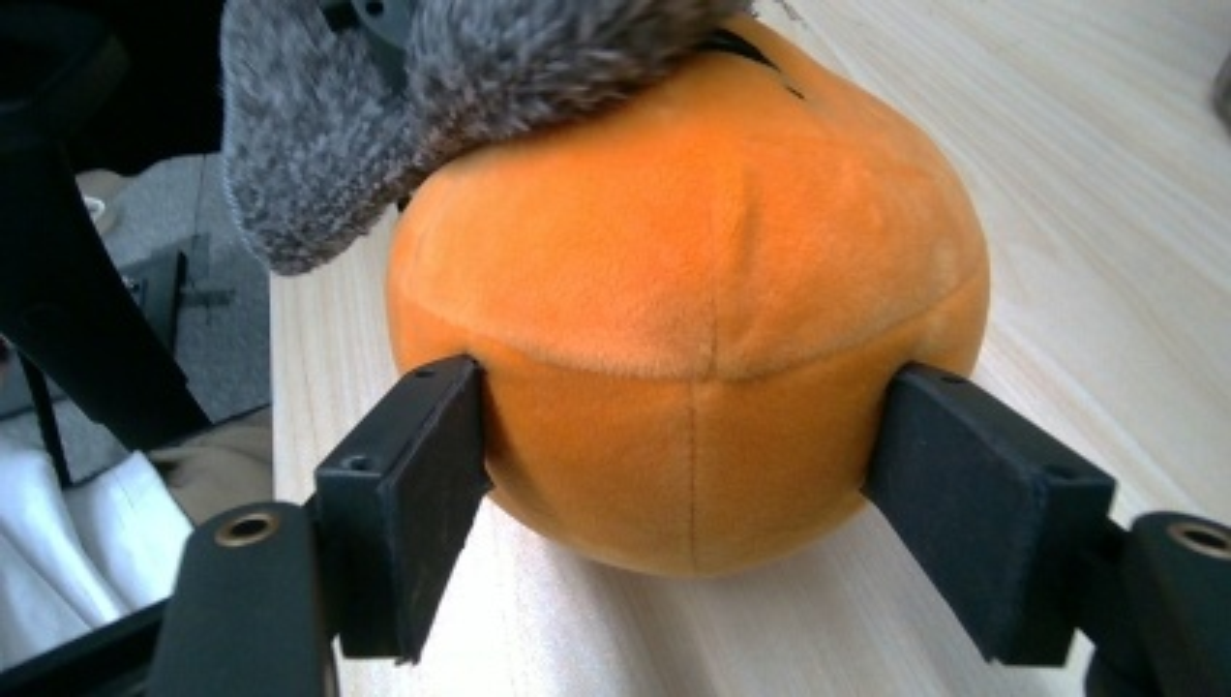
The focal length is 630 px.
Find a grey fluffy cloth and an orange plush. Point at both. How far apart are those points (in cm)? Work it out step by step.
Grey fluffy cloth: at (518, 65), depth ≈ 9.4 cm
Orange plush: at (689, 262), depth ≈ 7.9 cm
Gap across the image ≈ 4.0 cm
Depth gap = 9.4 - 7.9 = 1.5 cm
Total distance = sqrt(gap across the image^2 + depth gap^2) = sqrt(4.0^2 + 1.5^2) = 4.3 cm
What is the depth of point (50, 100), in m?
0.255
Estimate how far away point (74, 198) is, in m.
0.329
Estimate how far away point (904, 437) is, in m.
0.086
